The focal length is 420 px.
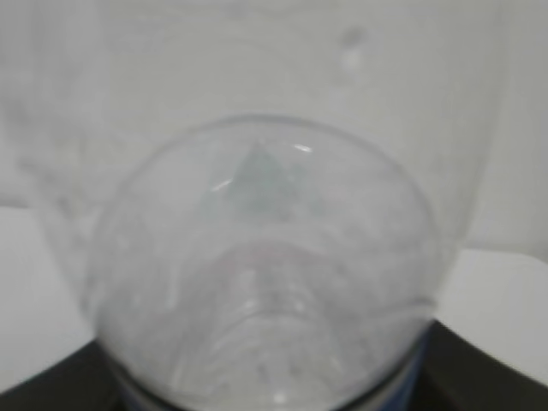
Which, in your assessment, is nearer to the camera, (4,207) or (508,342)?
(508,342)

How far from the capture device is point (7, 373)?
28.0 cm

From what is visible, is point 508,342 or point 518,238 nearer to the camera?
point 508,342

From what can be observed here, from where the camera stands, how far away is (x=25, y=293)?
35.2cm

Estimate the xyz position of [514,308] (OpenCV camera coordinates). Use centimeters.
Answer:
(19.3, 9.7, 34.3)

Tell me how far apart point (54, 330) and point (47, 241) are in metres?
0.132

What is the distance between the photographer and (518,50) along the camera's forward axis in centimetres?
35.8

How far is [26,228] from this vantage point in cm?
44.1

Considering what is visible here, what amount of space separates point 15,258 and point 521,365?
0.430m

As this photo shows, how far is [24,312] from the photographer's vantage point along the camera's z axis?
0.332 metres

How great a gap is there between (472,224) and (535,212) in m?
0.059

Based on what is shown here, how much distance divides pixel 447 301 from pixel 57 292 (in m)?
0.324

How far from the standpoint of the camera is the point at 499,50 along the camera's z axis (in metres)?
0.356

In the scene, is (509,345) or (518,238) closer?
(509,345)

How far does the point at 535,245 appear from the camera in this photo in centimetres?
43.3

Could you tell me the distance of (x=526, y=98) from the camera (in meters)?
0.377

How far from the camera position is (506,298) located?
35.5 cm

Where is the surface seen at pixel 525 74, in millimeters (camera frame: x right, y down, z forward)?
(215, -100, 367)

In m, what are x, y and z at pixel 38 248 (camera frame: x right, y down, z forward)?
(-0.230, 0.057, 0.409)

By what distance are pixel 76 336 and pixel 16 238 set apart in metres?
0.171

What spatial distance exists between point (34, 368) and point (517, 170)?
438mm
